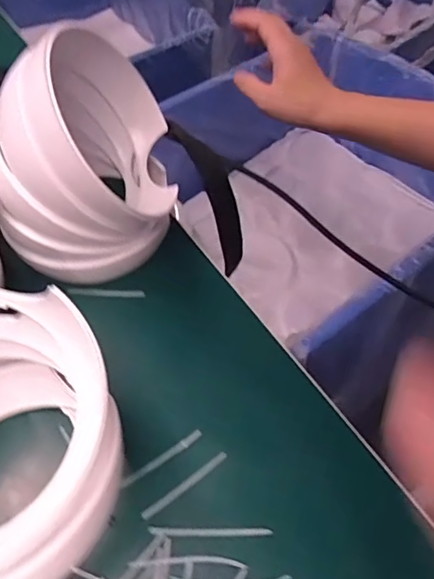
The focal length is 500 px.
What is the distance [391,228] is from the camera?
2.623 feet

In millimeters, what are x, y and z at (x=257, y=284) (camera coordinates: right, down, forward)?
(60, -8, 768)

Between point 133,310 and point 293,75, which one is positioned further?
point 293,75

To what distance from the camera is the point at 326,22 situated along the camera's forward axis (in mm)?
1565

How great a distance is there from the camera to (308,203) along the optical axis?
780 mm

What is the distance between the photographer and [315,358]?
0.487 meters

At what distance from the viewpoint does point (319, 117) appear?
1.401 ft

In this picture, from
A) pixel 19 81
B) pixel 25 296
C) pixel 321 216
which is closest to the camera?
pixel 25 296

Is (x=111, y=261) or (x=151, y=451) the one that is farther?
(x=111, y=261)

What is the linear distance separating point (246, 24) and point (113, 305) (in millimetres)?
295

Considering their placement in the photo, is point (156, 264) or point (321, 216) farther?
point (321, 216)

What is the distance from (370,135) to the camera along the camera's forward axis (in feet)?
1.374

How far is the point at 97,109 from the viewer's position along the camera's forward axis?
0.333 meters

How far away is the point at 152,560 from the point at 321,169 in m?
0.733

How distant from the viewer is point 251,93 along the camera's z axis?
440mm

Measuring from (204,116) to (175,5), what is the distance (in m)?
0.279

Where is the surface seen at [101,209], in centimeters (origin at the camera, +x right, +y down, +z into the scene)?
(-6.2, -4.3, 26.6)

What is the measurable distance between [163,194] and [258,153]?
561 mm

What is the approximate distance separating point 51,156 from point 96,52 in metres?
0.100

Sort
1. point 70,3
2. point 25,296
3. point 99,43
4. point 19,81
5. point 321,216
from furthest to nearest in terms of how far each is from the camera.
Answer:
1. point 70,3
2. point 321,216
3. point 99,43
4. point 19,81
5. point 25,296

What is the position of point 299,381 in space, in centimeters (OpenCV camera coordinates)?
(4.6, 5.1, 29.1)

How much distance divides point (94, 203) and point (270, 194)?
55.6cm

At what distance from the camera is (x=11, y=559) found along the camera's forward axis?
175mm
